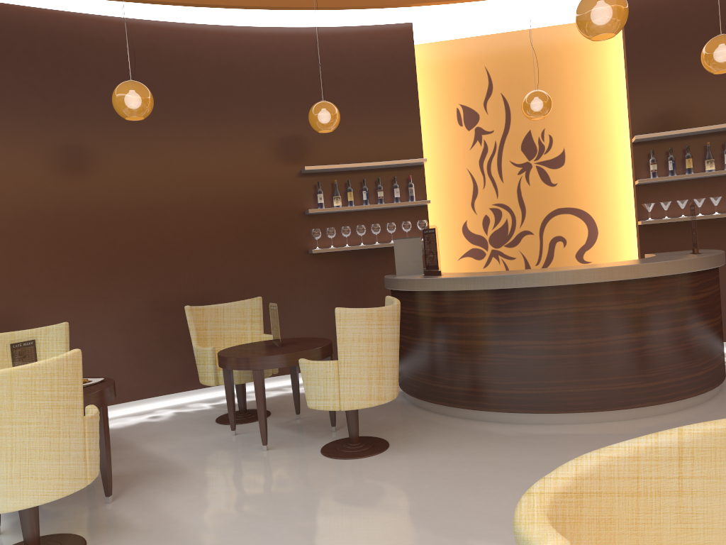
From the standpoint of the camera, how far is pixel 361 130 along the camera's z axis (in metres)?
6.89

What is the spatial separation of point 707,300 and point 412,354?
7.50ft

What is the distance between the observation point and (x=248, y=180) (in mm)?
6596

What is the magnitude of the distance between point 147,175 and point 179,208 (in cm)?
44

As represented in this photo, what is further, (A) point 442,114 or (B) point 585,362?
(A) point 442,114

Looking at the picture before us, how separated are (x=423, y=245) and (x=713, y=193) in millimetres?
3298

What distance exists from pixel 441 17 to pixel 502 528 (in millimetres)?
5756

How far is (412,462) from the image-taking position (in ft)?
13.0

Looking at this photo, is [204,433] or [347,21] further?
[347,21]

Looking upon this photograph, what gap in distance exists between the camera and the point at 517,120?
753 cm

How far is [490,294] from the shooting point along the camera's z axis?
4.58m

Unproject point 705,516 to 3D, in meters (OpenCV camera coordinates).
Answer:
(0.60, 0.42, 1.09)

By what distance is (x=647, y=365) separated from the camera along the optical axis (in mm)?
4429

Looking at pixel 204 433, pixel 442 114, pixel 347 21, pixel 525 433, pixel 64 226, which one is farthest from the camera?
pixel 442 114

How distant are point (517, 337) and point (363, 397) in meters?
1.26

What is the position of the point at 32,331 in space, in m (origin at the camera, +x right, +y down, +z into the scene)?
(-2.48, 0.44, 4.72)

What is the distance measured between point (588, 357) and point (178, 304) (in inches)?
155

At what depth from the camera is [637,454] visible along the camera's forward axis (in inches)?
42.4

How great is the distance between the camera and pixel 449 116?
765cm

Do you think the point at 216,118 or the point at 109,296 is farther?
the point at 216,118

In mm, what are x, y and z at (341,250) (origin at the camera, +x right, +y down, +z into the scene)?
(-237, -237, 6879)

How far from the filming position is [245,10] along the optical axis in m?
6.38

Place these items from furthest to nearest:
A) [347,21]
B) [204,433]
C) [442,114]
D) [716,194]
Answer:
[442,114] > [347,21] > [716,194] > [204,433]
